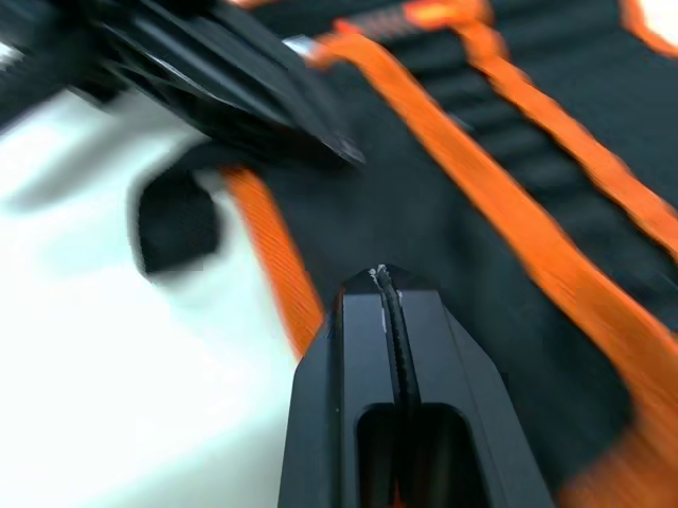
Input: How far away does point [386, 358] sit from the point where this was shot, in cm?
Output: 6.4 cm
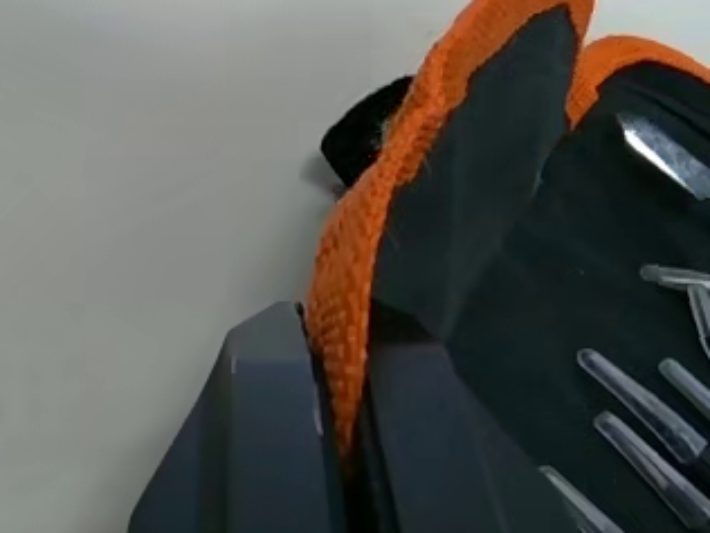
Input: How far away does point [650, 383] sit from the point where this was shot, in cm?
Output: 16.5 cm
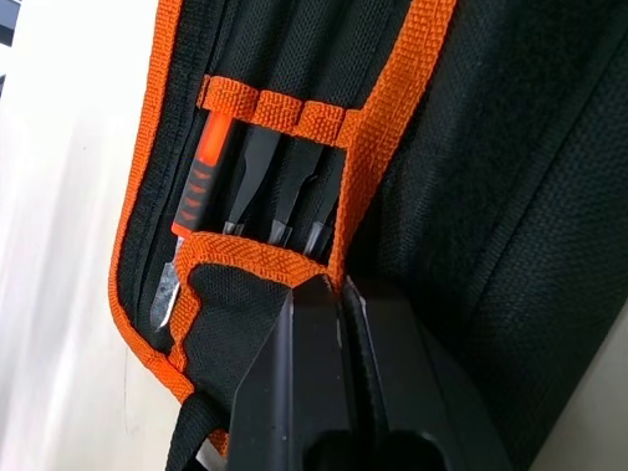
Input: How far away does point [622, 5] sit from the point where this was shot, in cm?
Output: 7.6 cm
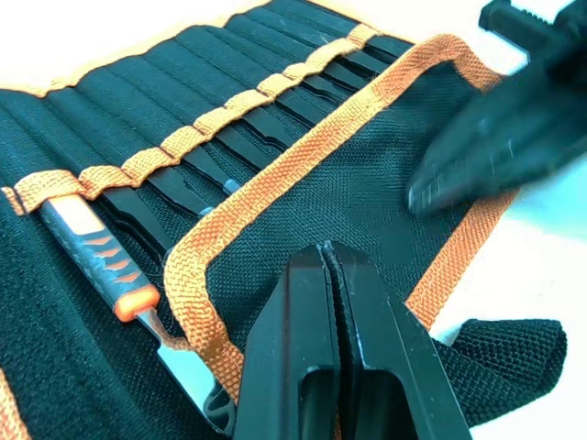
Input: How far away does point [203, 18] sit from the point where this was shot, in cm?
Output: 18.5 cm
